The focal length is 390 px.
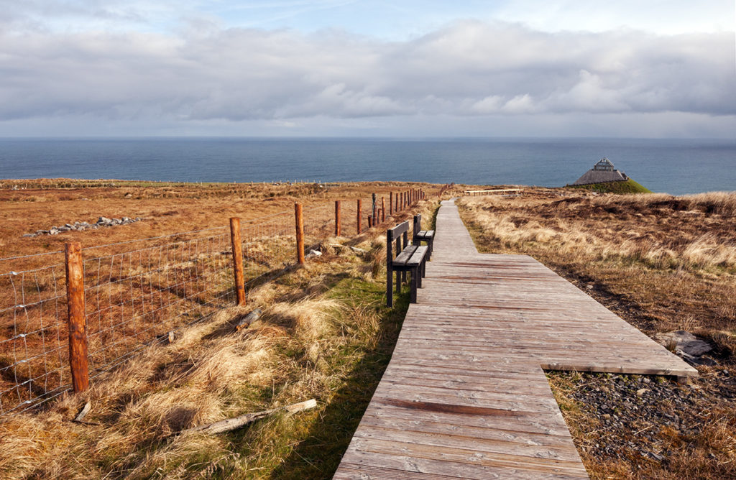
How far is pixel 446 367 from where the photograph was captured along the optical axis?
175 inches

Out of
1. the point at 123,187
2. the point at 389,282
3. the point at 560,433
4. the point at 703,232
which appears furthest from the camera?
the point at 123,187

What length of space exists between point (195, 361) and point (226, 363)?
0.59m

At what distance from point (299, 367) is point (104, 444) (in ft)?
7.03

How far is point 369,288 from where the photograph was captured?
831cm

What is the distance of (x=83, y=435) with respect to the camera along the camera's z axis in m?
3.77

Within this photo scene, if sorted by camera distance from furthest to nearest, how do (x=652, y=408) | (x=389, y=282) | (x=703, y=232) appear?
(x=703, y=232)
(x=389, y=282)
(x=652, y=408)

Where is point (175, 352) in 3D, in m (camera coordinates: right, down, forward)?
(-2.77, 1.61, 5.55)

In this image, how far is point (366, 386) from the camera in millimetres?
4648

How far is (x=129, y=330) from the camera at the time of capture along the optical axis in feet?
24.3

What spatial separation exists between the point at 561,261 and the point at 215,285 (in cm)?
966

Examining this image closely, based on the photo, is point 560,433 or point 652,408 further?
point 652,408

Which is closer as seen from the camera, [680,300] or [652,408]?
[652,408]

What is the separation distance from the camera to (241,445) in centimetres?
356

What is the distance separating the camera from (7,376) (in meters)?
5.50

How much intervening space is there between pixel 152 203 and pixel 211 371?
95.4ft

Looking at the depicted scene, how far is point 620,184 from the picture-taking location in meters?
54.7

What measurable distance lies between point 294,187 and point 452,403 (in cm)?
4420

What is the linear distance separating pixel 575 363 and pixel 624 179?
62.7 m

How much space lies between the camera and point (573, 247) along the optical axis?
1287 centimetres

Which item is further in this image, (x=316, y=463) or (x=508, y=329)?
(x=508, y=329)

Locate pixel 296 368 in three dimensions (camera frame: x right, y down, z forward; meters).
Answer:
(-0.93, 1.68, 5.02)

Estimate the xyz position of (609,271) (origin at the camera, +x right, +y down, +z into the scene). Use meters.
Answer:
(6.08, 0.81, 9.75)
